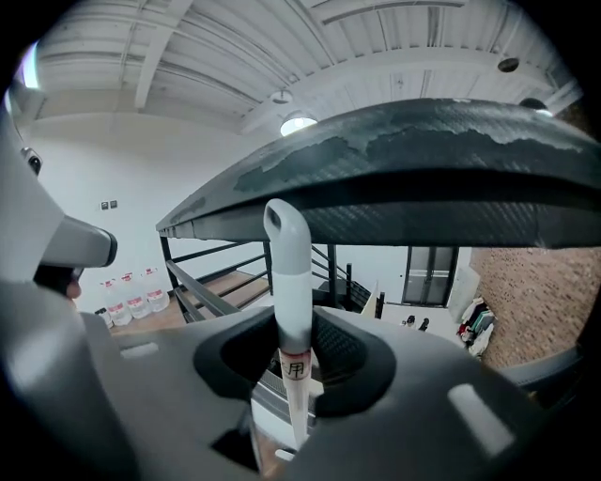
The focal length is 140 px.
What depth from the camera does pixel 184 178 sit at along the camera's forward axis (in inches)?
64.80

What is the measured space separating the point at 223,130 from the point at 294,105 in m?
1.379

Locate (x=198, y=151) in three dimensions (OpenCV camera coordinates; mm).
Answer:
(-1573, -1342, 1746)

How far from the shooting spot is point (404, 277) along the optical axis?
14.468 ft

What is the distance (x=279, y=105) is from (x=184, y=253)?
2686 mm

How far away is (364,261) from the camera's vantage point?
16.440ft

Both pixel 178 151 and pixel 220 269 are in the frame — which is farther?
pixel 220 269

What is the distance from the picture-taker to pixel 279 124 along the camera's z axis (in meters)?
2.633

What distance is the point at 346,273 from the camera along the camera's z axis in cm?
392.0

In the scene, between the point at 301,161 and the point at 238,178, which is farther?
the point at 238,178

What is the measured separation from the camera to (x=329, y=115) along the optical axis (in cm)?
243.4

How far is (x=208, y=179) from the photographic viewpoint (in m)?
1.966

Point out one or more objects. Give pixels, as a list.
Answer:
- pale handle [289, 302]

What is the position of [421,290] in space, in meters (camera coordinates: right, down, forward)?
(4.688, 2.053, 4.280)

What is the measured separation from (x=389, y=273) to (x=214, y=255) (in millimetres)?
5455

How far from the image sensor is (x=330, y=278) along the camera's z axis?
290.2 centimetres

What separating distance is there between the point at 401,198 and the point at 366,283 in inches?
233.89

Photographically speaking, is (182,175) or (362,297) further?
(362,297)
